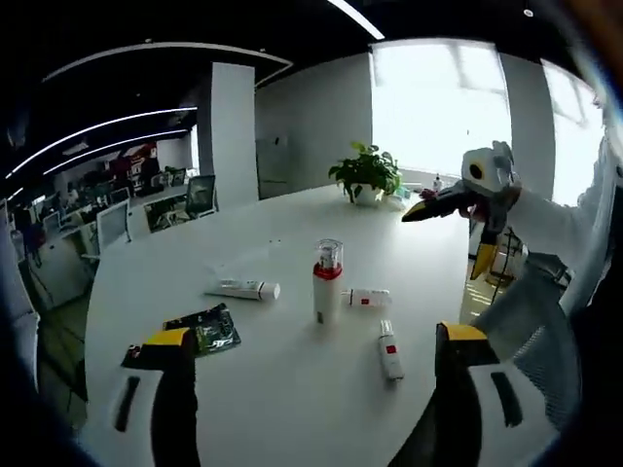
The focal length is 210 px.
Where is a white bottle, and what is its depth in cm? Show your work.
Position in the image: (327, 268)
Opposite edges: (312, 282), (341, 282)
Span in the image = 341 - 312 = 29 px
True span ≈ 4.4 cm
Depth = focal length · true span / span in the image = 210 · 4.4 / 29 = 31.9 cm
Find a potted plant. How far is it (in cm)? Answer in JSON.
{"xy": [371, 174], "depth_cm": 101.1}
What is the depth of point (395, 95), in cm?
200.4
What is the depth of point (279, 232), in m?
0.785
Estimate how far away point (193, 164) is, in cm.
538.4
